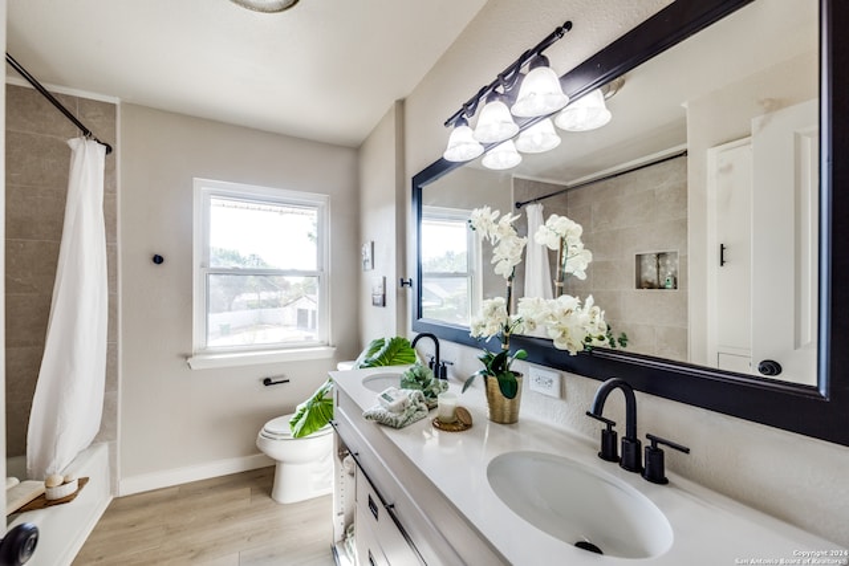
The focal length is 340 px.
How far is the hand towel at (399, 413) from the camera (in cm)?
109.6
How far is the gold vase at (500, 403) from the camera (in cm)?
109.1
